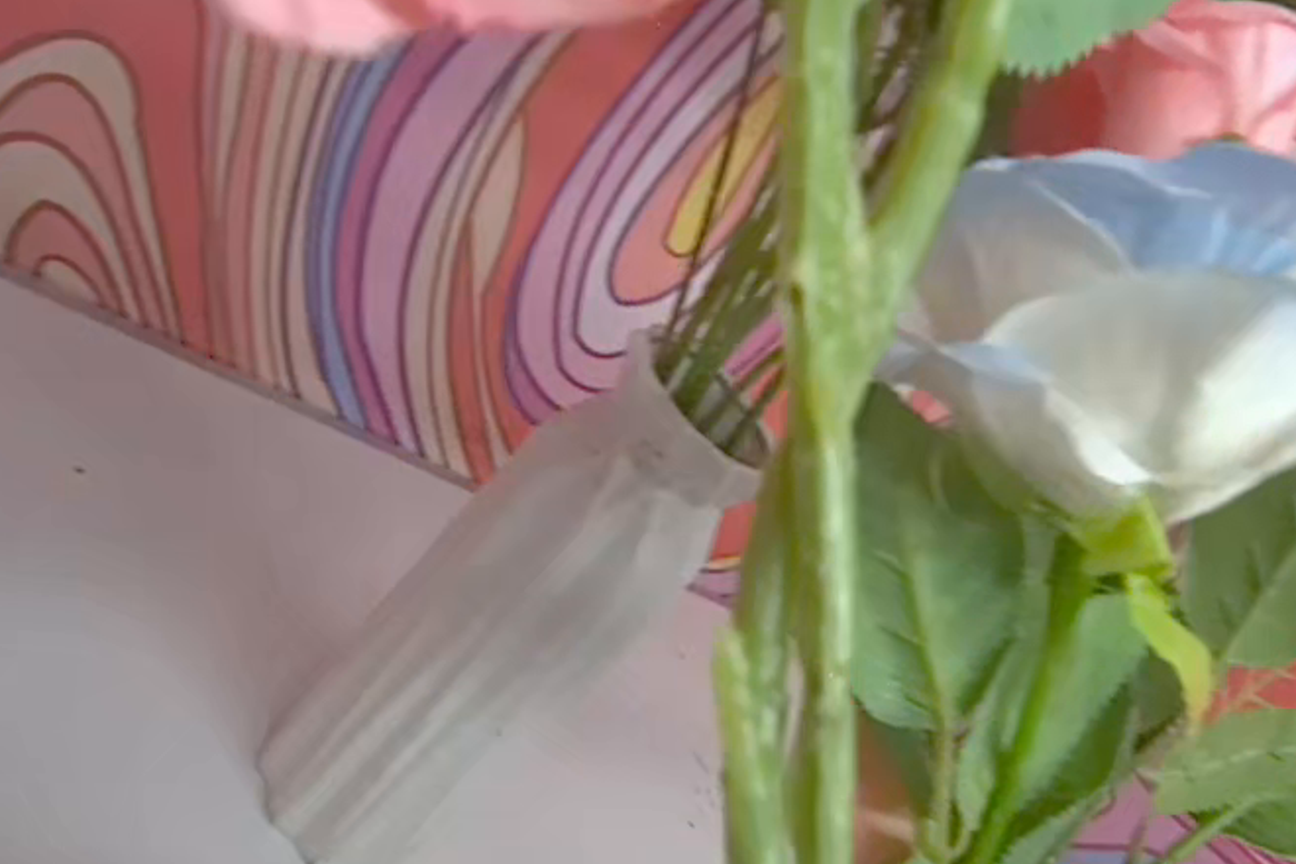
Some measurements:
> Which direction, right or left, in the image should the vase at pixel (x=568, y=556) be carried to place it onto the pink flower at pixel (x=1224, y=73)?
right
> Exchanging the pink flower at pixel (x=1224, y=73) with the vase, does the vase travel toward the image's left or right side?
right
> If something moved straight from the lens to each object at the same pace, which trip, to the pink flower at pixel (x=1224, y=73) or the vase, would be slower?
the vase
